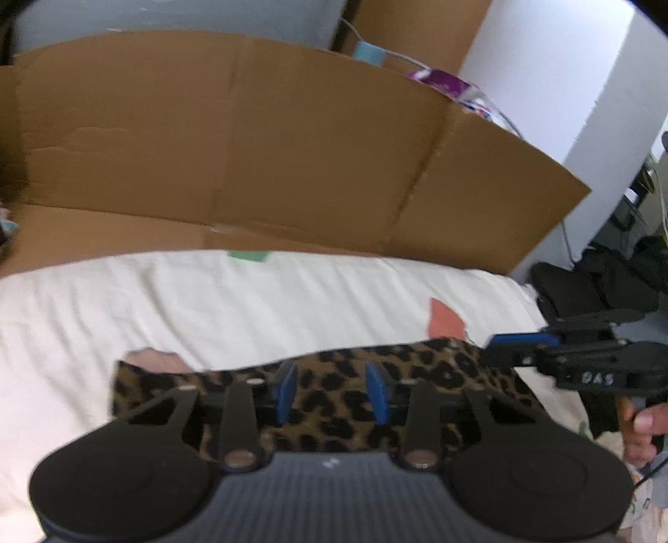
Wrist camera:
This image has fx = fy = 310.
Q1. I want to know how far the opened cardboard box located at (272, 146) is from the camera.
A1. 10.9 in.

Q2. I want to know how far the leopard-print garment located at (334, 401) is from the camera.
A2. 7.1 in.

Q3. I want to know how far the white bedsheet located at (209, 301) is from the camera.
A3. 9.3 in.

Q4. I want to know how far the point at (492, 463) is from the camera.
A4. 2.0 in.

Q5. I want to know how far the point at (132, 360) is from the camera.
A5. 7.0 in.

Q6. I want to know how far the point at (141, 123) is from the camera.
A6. 9.1 in.

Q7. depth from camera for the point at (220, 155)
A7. About 10.8 in.

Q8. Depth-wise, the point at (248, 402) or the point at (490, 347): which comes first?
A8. The point at (248, 402) is the nearer one.

